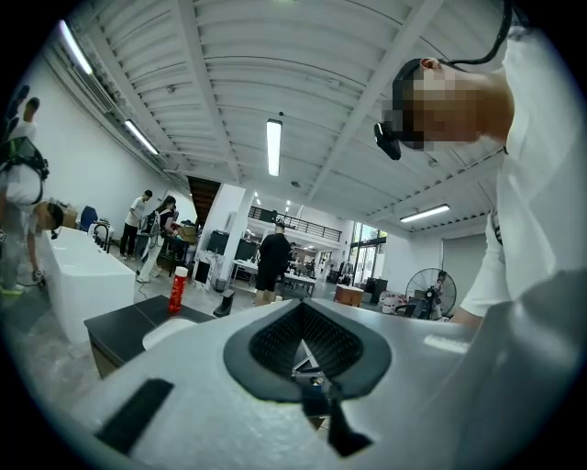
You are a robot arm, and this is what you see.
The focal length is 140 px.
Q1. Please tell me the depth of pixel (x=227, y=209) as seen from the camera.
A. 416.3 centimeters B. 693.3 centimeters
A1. A

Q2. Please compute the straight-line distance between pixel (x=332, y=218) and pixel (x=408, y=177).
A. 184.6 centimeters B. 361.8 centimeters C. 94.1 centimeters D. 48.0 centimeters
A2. B

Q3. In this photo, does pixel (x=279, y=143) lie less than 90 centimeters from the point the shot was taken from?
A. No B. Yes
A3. A

